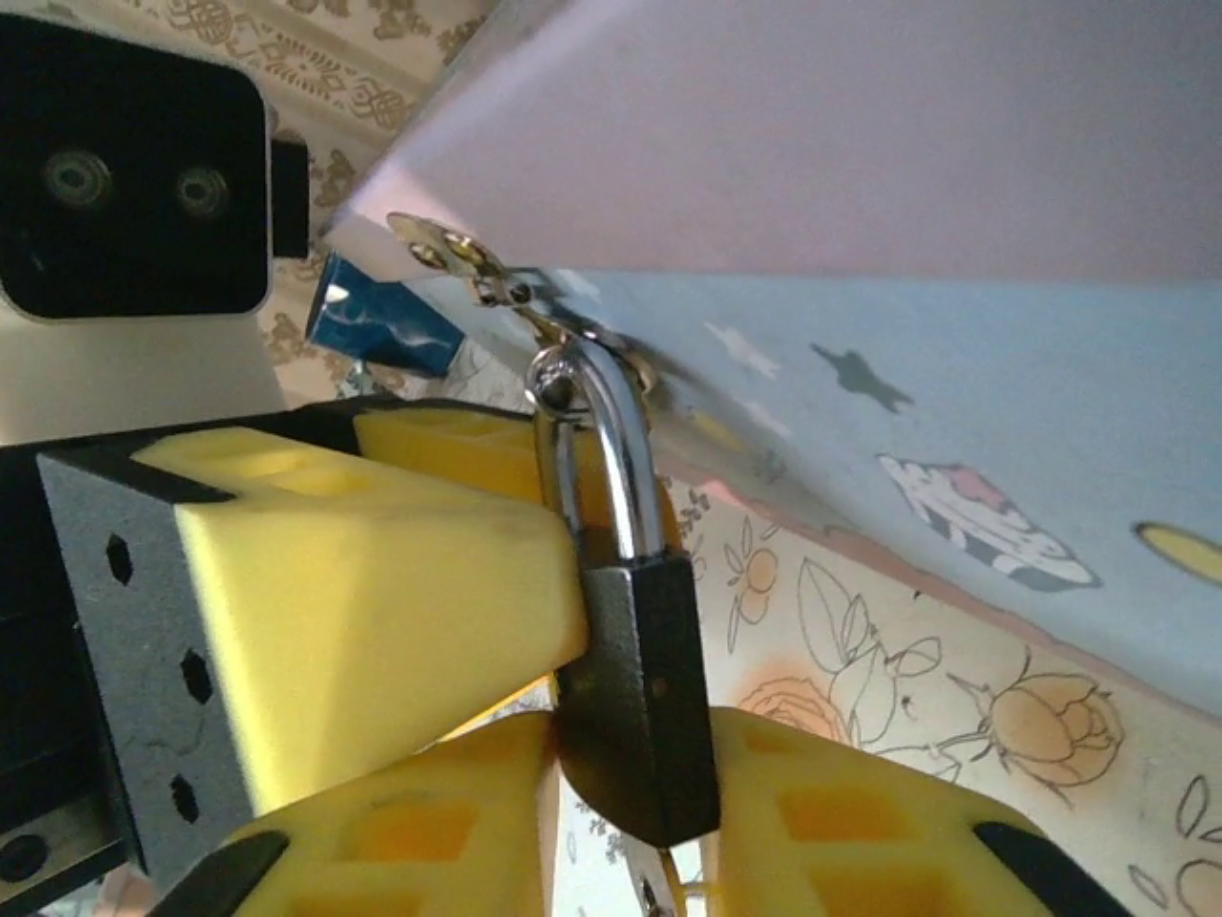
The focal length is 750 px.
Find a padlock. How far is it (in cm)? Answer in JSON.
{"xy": [634, 730], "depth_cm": 7.6}
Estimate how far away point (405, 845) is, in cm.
7.1
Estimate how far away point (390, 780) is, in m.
0.073
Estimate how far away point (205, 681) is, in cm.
7.9
